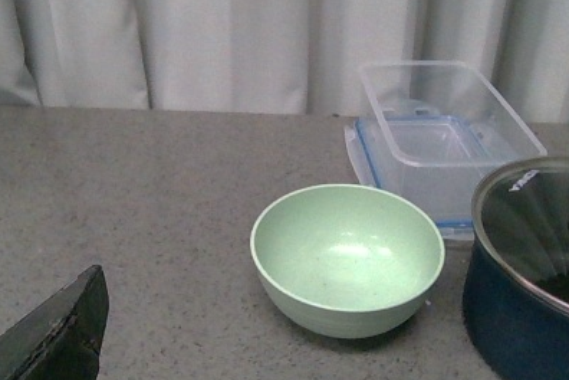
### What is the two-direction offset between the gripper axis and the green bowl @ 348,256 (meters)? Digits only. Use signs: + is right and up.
+0.041, -0.230

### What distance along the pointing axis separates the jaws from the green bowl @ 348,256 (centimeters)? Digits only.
27.5

